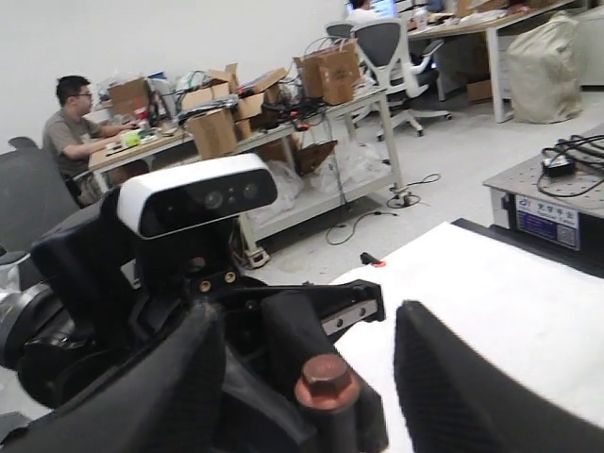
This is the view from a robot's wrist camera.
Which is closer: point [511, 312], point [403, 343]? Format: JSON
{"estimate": "point [403, 343]"}
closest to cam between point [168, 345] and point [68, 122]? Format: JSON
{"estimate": "point [168, 345]"}
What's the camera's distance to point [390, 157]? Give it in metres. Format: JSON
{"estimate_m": 2.74}
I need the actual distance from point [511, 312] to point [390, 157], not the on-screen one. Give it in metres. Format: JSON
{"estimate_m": 2.19}
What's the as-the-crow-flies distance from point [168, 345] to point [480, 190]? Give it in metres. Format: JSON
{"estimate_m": 2.69}
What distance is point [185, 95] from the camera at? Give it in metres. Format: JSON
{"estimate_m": 2.69}
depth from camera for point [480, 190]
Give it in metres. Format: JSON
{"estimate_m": 2.59}
